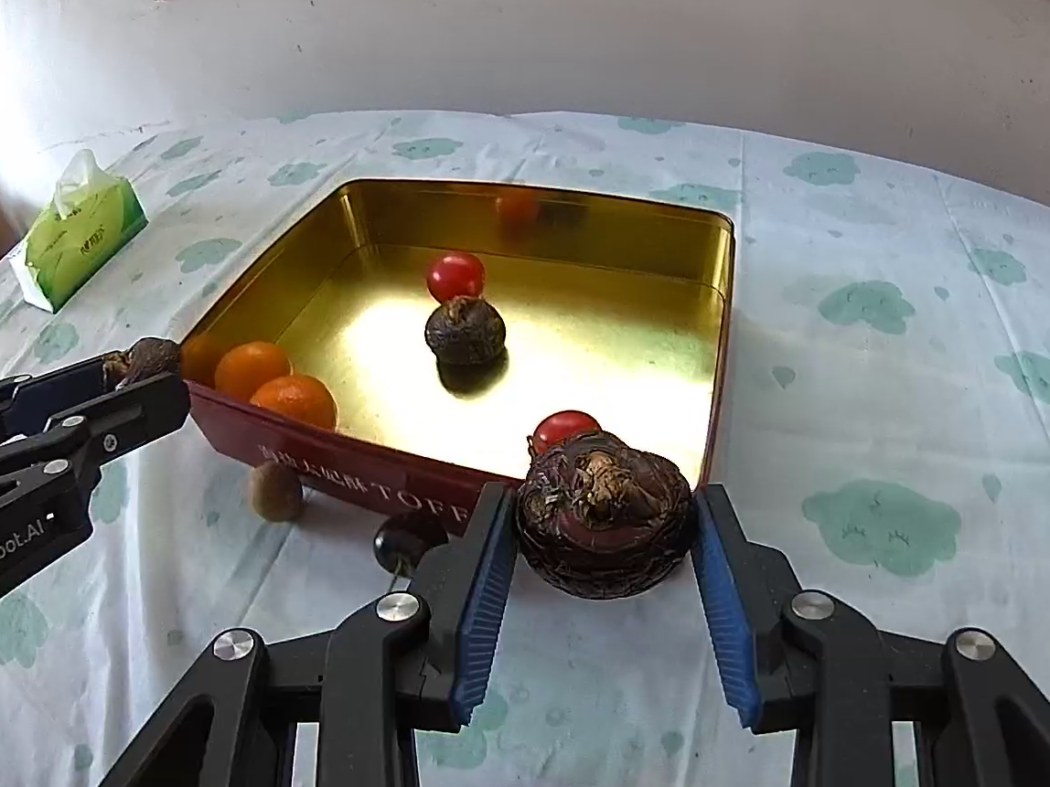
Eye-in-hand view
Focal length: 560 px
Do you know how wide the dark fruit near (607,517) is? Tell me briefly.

Maybe 0.036 metres.

